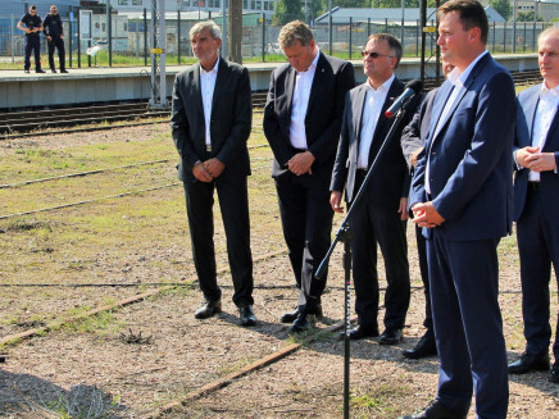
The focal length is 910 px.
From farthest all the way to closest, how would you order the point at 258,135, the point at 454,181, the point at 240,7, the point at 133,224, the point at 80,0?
1. the point at 80,0
2. the point at 258,135
3. the point at 240,7
4. the point at 133,224
5. the point at 454,181

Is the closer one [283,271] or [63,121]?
[283,271]

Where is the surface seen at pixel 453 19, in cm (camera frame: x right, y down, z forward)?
(85, -93, 446)

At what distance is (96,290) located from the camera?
25.9ft

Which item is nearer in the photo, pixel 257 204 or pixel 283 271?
pixel 283 271

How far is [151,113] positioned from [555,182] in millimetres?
20079

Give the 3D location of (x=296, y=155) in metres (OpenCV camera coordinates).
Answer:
(0.13, -0.40, 6.78)

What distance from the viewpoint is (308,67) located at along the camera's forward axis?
6837mm

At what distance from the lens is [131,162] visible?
1621cm

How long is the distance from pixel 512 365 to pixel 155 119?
61.7 ft

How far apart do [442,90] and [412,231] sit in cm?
670

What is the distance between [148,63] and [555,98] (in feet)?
103

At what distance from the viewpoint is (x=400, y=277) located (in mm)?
6474

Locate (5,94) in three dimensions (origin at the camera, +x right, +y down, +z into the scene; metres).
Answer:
(-7.12, -3.00, 23.78)

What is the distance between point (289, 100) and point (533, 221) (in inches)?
84.3

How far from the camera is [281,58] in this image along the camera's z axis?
146 feet

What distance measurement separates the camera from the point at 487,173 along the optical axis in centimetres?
438

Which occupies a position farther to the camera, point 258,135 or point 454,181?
point 258,135

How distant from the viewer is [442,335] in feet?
16.0

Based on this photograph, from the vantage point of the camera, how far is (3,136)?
19249mm

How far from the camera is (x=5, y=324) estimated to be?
6.86 meters

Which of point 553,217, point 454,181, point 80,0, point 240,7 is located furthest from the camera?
point 80,0

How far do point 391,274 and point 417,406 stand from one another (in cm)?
135
